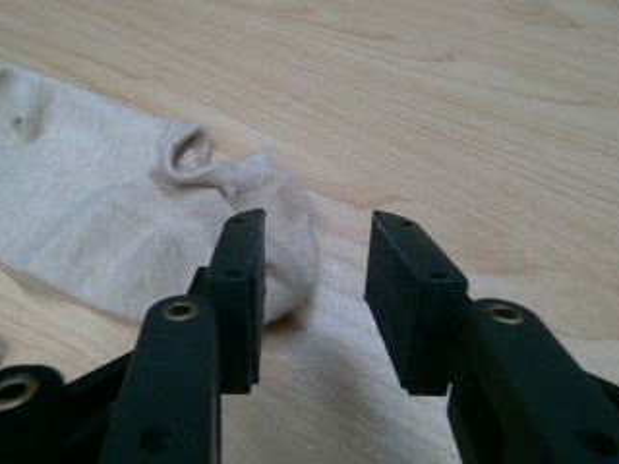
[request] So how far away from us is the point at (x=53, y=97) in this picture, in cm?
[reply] 17.1
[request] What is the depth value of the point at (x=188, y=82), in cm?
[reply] 19.4
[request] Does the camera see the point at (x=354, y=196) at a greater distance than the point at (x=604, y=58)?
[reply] Nope.
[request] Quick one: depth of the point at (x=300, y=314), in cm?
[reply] 13.0
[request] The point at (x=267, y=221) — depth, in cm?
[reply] 14.0
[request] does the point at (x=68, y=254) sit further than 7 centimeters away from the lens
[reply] Yep.
